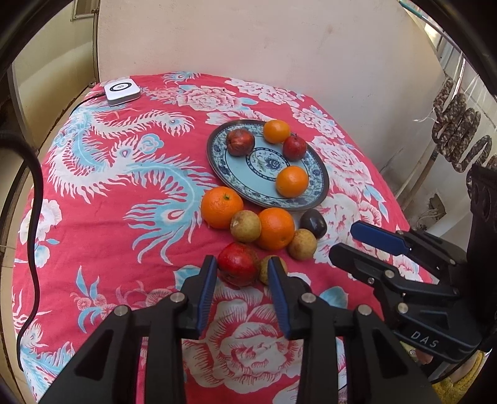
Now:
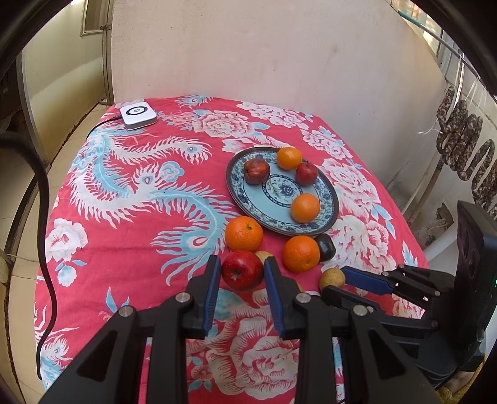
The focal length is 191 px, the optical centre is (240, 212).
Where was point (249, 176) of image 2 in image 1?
[232, 147]
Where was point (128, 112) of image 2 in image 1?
[111, 89]
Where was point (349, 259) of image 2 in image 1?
[340, 239]
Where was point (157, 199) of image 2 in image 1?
[133, 171]
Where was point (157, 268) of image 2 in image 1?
[128, 244]
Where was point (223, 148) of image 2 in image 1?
[206, 121]
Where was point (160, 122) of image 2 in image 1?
[143, 97]
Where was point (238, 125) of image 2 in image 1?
[225, 100]
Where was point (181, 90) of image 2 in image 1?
[168, 66]
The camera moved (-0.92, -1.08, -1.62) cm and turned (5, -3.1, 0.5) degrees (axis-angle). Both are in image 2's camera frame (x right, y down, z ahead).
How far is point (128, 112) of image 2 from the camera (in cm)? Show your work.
Match in image 1: (111, 89)
Lens distortion: too large to triangulate
Depth by eye ≈ 27.1 cm
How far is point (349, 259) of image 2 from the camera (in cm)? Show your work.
Match in image 1: (340, 239)
Lens distortion: too large to triangulate
Depth by eye ≈ 19.1 cm
